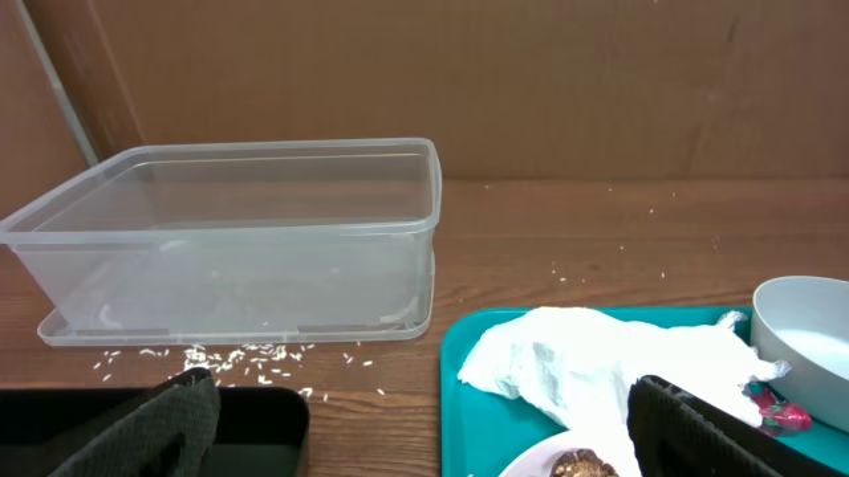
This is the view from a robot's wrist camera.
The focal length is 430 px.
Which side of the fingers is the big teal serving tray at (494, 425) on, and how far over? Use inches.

1.7 inches to the right.

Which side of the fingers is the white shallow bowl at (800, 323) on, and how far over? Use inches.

11.1 inches to the right.

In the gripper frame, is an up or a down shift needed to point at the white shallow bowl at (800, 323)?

Down.

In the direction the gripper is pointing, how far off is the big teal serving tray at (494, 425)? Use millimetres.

About 119 millimetres.

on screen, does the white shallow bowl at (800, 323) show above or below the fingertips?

Above.

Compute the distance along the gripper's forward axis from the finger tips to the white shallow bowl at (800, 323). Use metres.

About 0.191 metres.

